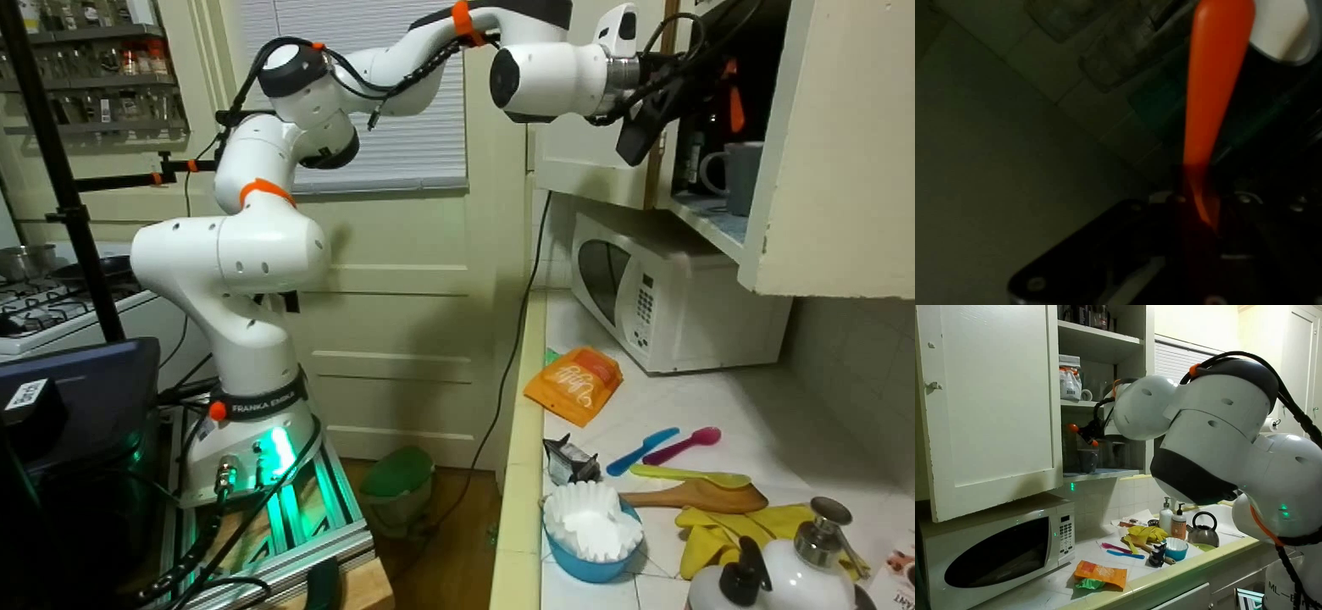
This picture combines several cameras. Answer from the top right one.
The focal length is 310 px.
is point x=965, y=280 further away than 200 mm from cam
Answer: no
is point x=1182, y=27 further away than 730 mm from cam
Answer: no
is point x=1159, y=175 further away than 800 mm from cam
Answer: no
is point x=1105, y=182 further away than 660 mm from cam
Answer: no
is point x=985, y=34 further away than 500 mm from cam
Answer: no
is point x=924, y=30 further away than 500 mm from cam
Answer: no
